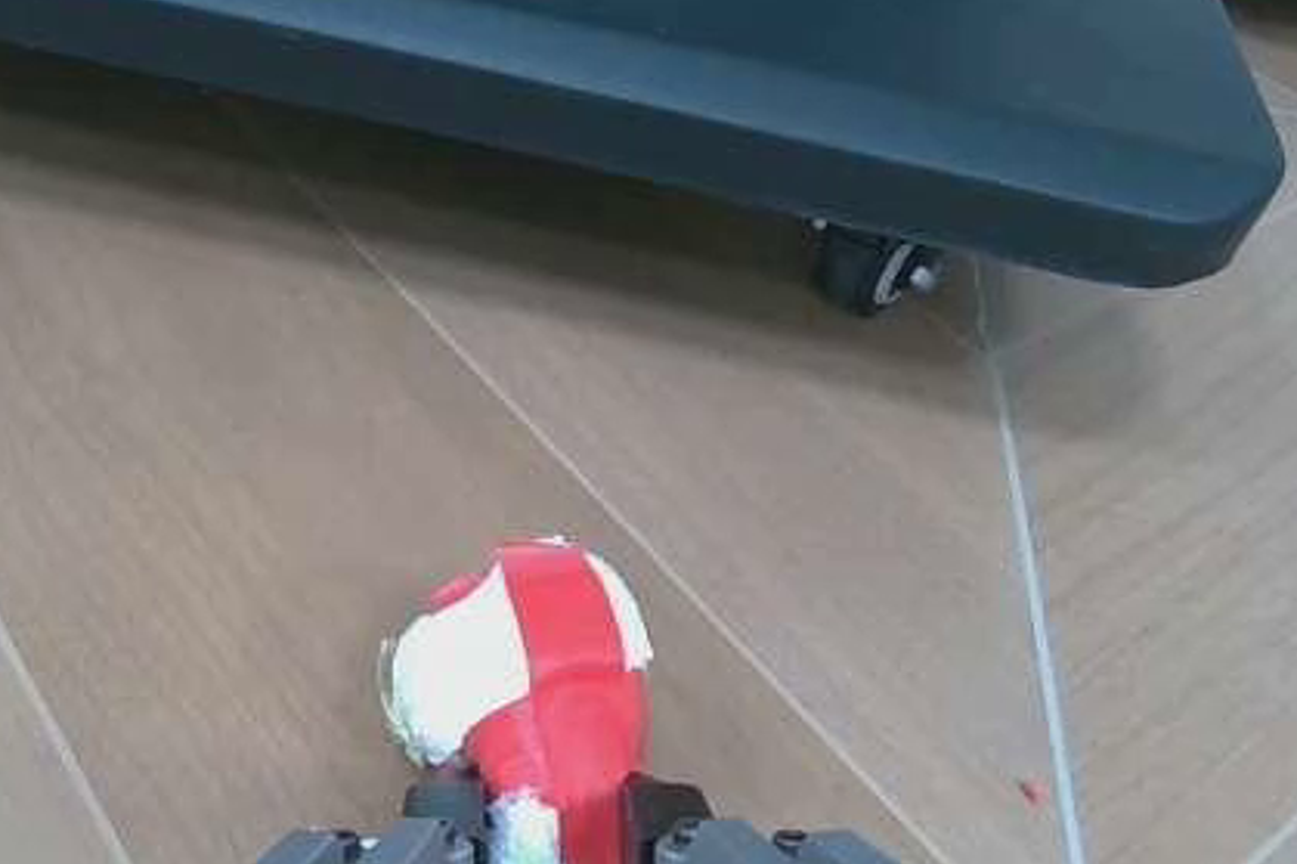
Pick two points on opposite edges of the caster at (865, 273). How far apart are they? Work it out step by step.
Actual size ≈ 3.5 cm
Endpoints: (814, 262), (929, 287)
Size in pixels = √((929 - 814)² + (287 - 262)²) = 118 px
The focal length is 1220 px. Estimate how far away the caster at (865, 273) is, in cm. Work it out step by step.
Distance from the camera = focal length · actual size / size in pixels = 1220 · 3.5 / 118 = 36.2 cm
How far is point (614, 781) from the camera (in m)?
0.201
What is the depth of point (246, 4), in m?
0.290
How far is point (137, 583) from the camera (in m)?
0.278
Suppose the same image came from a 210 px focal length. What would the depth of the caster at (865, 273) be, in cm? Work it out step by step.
Distance from the camera = focal length · actual size / size in pixels = 210 · 3.5 / 118 = 6.2 cm
